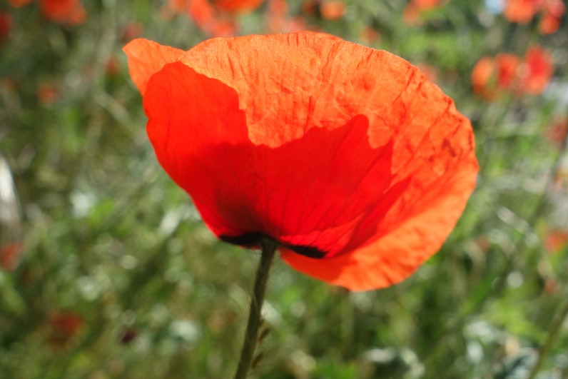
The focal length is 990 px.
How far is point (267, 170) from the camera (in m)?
0.176
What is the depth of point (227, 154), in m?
0.176
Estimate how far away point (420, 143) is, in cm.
17.8
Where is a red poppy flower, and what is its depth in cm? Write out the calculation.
Position in the image: (310, 149)
Edge pixels: (130, 72), (461, 209)
Size in the image = √((461 - 130)² + (209 - 72)²) = 358 px
Physical size ≈ 6.4 cm
Depth = focal length · physical size / size in the image = 990 · 6.4 / 358 = 17.7 cm
